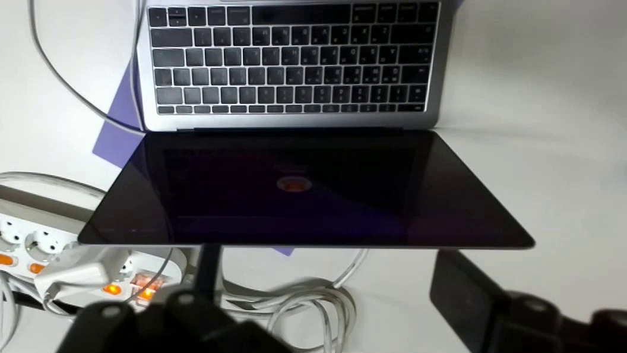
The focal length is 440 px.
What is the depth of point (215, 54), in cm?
43.0
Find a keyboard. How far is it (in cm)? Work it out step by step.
Position in the image: (309, 58)
Endpoints: (152, 62), (431, 56)
Size in pixels = √((431 − 152)² + (62 − 56)²) = 279 px
Physical size ≈ 27.4 cm
Distance = focal length × physical size / size in pixels = 440 × 27.4 / 279 = 43.2 cm
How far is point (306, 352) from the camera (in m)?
0.58
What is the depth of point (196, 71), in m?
0.44
